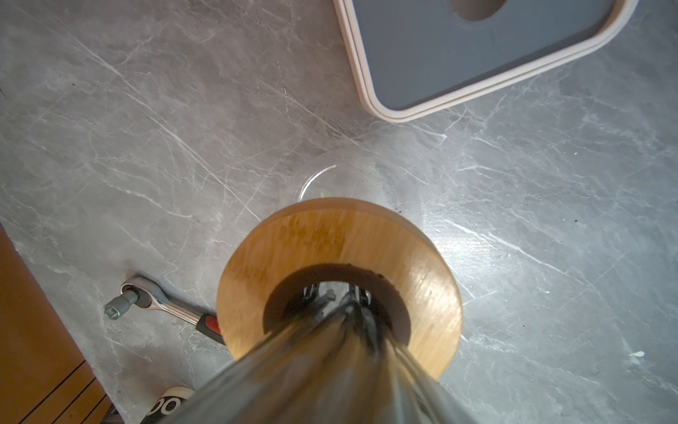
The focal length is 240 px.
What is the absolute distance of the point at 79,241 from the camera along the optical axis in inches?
9.53

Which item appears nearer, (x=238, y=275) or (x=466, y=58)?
(x=238, y=275)

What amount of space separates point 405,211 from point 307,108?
0.114 meters

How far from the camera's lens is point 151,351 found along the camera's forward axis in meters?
0.291

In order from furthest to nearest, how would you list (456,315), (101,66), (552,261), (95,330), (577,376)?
(95,330) → (577,376) → (552,261) → (101,66) → (456,315)

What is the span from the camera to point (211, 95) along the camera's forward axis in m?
0.186

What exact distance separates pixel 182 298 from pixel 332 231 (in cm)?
25.3

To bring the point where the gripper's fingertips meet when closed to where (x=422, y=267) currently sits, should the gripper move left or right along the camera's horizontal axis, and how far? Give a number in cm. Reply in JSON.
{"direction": "right", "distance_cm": 3.3}

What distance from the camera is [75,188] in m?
0.222

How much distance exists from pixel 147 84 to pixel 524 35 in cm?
24.8

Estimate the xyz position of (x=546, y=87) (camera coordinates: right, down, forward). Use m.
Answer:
(0.154, -0.080, 0.169)

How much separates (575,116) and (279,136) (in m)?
0.222

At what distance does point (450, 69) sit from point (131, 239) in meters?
0.299

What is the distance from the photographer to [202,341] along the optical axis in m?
0.279

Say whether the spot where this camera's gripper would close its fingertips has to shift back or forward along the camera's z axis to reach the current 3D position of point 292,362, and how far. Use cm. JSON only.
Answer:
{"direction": "back", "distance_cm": 2.7}

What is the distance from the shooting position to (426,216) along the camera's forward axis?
0.680 feet

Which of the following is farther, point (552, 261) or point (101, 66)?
point (552, 261)

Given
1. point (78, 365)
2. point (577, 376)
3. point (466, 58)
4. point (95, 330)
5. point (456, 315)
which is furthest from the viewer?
point (78, 365)

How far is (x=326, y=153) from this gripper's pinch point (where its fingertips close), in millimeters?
137

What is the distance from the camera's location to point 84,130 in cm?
20.3

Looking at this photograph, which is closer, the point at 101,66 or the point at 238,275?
the point at 238,275

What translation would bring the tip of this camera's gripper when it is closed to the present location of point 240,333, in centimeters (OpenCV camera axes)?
(-3.7, -0.1, 0.7)

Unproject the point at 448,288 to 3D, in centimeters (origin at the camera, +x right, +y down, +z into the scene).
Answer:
(4.2, 2.7, 8.5)

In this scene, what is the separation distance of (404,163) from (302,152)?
0.274 ft

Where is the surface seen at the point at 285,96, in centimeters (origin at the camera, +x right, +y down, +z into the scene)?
(-3.4, -8.0, 18.3)

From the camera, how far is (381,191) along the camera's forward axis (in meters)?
0.202

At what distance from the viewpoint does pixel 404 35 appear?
0.114 meters
